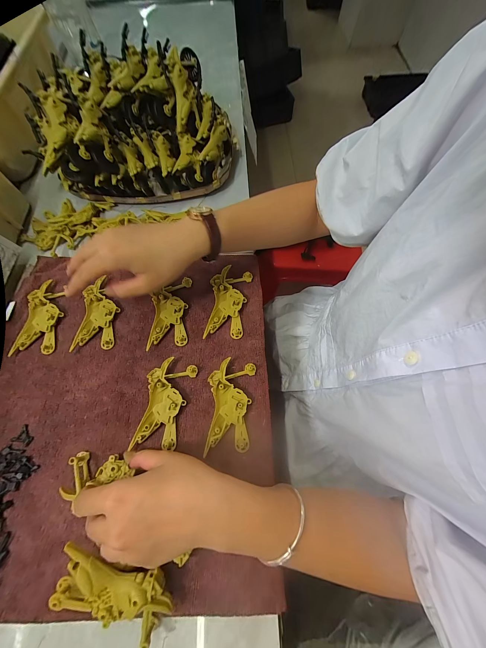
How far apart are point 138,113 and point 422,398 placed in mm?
515

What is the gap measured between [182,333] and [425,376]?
0.26 m

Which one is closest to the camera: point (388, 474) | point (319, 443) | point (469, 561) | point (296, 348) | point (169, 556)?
point (469, 561)

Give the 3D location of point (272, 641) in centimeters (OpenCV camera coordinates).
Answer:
(2.7, 29.0, 21.5)

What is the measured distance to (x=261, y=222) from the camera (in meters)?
0.29

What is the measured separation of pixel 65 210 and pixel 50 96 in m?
0.14

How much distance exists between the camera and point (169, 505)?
17.6 cm

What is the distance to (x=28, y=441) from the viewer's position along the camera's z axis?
0.26 m

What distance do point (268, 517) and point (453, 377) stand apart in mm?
174

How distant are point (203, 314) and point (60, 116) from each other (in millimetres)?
326

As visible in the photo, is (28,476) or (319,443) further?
(319,443)

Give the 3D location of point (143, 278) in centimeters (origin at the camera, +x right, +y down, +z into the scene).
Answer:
(-10.1, -4.7, 23.9)

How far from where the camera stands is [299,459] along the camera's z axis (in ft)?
1.19

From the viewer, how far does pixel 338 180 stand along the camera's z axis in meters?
0.26

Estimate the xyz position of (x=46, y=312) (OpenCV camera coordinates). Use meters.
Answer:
(-0.259, -0.015, 0.311)

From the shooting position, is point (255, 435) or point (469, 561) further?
point (255, 435)

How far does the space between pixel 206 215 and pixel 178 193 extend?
0.17m

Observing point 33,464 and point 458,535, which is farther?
point 33,464

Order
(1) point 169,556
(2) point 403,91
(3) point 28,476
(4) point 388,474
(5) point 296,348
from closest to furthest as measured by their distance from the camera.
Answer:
(1) point 169,556
(4) point 388,474
(3) point 28,476
(5) point 296,348
(2) point 403,91

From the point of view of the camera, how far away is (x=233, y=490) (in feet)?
0.62

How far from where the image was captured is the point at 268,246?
324 mm

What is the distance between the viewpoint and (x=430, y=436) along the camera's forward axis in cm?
17.3

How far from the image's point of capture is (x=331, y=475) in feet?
1.10
